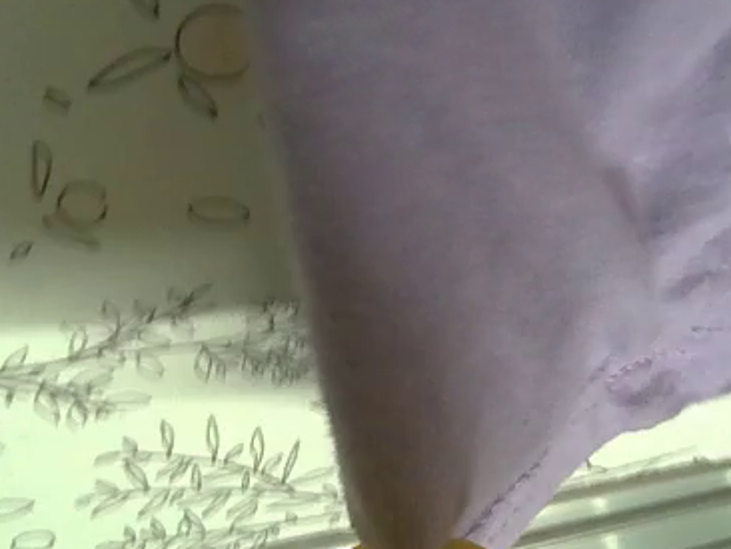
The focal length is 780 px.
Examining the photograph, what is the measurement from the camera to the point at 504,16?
100 mm

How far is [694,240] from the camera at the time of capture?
0.448 ft

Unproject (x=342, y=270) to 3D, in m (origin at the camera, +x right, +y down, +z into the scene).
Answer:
(-0.003, -0.001, 0.113)

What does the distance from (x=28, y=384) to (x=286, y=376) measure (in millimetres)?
38

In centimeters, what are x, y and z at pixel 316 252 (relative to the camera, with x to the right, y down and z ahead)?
(-0.7, -0.3, 11.1)

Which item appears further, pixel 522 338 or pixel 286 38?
pixel 522 338

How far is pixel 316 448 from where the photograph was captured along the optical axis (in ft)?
0.458

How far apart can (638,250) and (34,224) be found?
0.095 meters

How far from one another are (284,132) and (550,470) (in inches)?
3.61

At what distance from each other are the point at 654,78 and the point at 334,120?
0.050 meters

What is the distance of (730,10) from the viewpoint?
0.365 feet

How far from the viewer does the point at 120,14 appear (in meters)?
0.084

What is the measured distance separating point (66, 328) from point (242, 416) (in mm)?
34

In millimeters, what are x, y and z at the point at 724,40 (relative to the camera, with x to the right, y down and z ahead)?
(54, -35, 115)

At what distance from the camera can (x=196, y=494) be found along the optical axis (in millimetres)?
137

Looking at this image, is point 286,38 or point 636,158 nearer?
point 286,38

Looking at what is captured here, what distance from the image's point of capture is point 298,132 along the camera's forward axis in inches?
3.94

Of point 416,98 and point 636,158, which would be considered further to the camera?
point 636,158

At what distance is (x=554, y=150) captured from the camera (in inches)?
4.54

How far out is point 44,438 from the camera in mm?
118

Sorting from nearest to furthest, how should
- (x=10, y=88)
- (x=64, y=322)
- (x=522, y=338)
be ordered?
1. (x=10, y=88)
2. (x=64, y=322)
3. (x=522, y=338)

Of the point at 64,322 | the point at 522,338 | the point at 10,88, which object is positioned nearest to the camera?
the point at 10,88

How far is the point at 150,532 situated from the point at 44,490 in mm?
23
